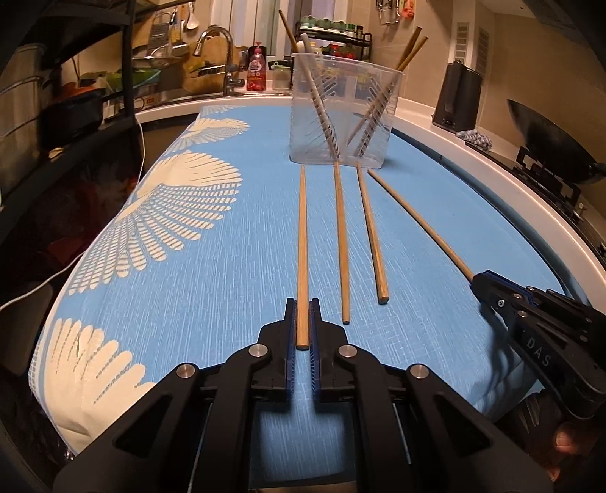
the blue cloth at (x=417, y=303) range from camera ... 14 cm.
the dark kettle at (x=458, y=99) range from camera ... 47 cm.
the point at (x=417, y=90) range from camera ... 75 cm.
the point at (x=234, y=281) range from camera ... 15 cm.
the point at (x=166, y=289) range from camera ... 13 cm.
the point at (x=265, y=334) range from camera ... 9 cm.
